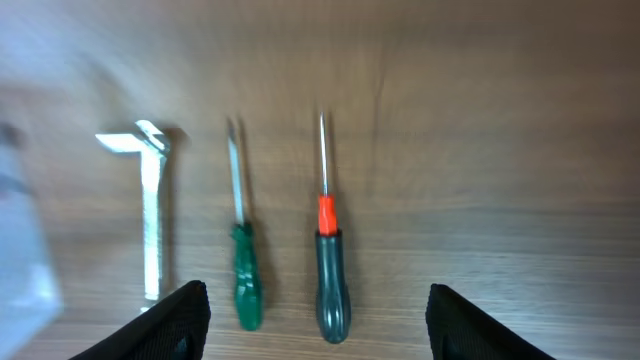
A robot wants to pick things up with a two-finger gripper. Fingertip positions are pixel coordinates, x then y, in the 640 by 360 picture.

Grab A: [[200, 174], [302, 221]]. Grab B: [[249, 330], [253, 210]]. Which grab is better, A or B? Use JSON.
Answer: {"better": "B", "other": "misses"}

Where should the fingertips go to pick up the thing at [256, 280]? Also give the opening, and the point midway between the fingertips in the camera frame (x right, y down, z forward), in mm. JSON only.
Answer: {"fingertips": [[221, 272], [279, 273]], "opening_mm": 39, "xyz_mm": [-44, 63, 215]}

